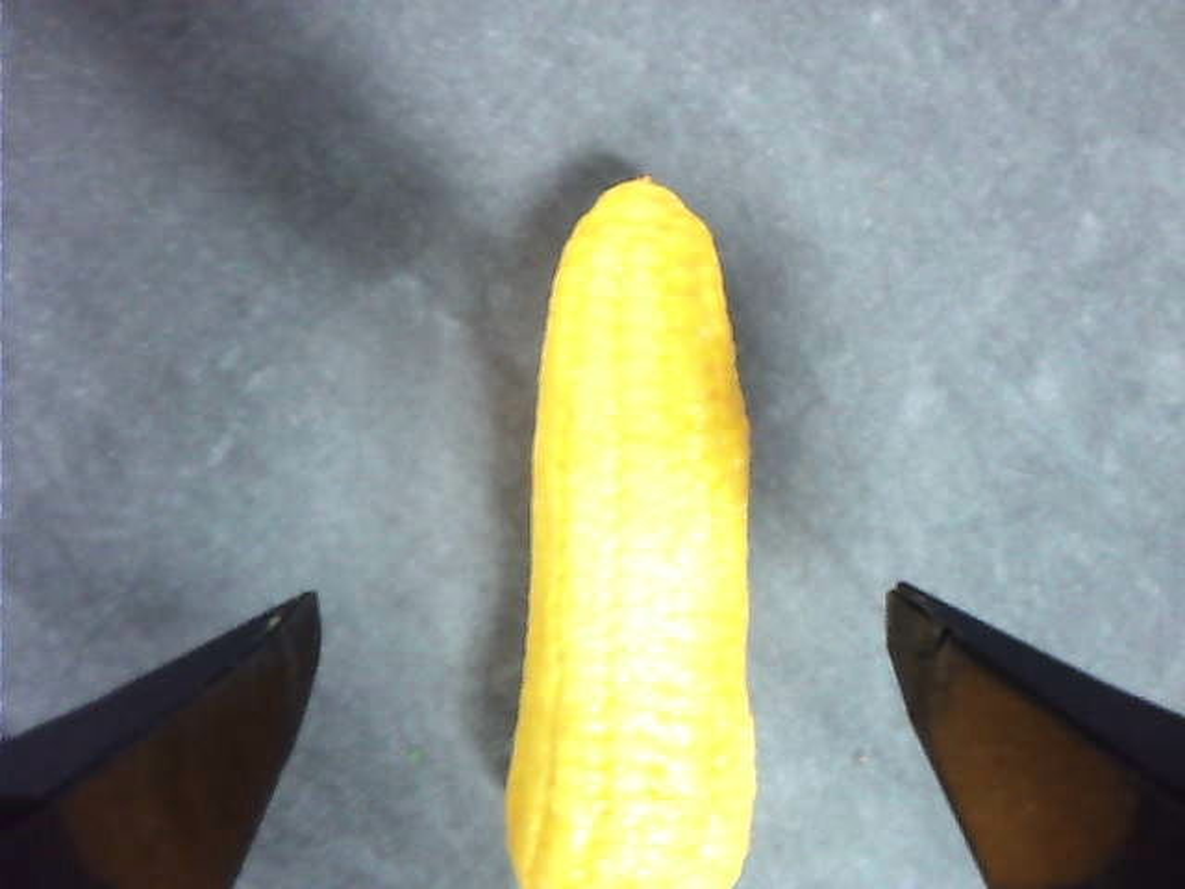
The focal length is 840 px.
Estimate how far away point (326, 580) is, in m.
0.181
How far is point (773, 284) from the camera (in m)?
0.182
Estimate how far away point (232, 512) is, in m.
0.178
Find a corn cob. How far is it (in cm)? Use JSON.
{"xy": [639, 558], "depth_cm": 14.7}
